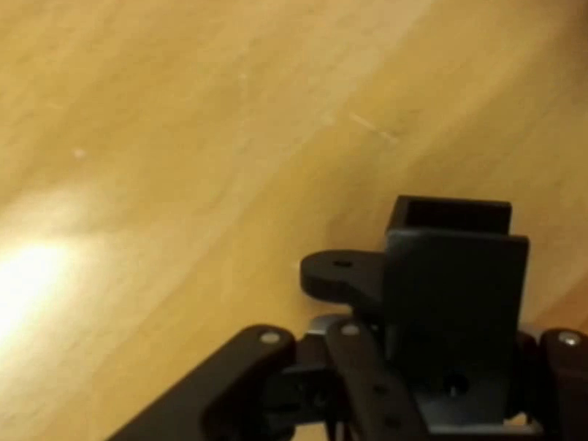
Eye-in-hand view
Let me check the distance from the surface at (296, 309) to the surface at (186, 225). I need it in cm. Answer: 4.4
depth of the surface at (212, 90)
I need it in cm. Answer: 15.3
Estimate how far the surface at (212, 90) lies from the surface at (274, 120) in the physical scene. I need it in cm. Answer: 1.9
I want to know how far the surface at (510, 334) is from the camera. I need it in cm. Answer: 12.0
